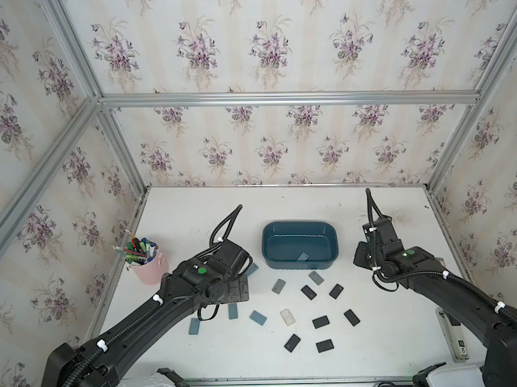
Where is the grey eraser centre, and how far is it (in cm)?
(279, 285), 94.8 cm
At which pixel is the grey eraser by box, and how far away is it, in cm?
(315, 278), 96.4 cm
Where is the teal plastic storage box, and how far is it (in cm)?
(283, 242), 103.4 cm
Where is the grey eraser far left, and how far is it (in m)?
(194, 323), 0.866 m
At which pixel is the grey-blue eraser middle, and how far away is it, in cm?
(258, 318), 88.1 cm
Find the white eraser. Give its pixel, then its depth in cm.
(286, 314), 88.5 cm
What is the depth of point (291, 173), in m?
1.226
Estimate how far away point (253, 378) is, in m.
0.805
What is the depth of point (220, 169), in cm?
119.2
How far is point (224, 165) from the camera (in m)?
1.180
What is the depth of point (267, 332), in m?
0.857
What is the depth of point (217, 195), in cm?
120.2
